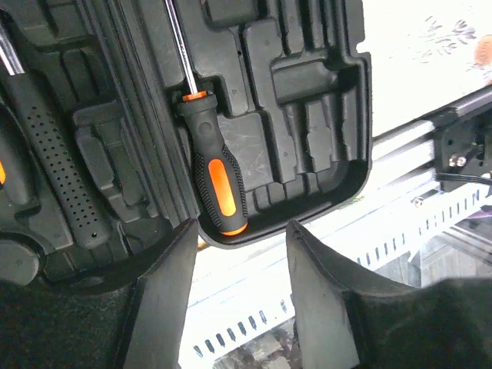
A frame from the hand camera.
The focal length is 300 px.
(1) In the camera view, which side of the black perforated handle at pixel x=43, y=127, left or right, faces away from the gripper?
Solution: left
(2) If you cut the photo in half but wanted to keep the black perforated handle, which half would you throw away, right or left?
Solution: right
